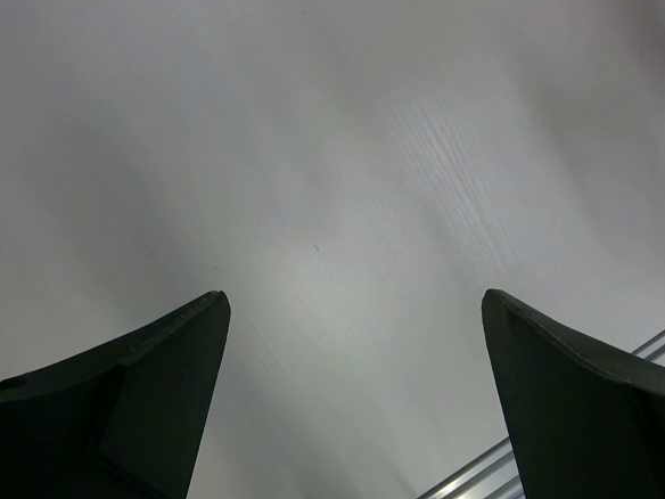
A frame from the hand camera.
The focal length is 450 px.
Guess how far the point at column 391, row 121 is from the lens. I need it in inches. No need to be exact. 15 inches
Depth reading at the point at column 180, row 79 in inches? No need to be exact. 13 inches
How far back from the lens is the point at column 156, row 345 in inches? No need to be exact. 4 inches
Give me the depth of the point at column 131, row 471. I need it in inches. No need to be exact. 3 inches
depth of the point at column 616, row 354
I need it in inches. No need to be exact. 3 inches
